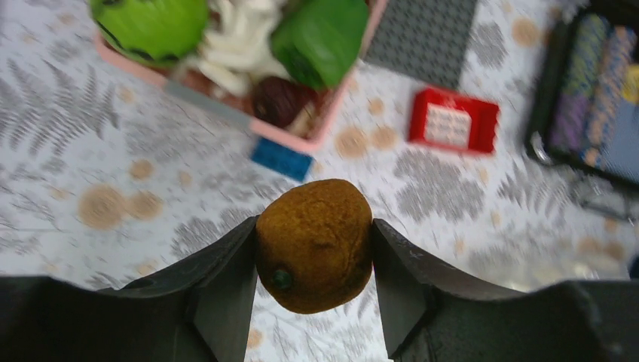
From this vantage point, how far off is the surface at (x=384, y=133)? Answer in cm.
39.3
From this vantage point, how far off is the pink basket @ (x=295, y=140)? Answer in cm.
29.0
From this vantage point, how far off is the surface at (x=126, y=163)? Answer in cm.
34.2
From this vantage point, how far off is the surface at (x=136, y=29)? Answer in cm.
22.5
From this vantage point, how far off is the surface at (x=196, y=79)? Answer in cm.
29.7
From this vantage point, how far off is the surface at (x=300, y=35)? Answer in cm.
26.4
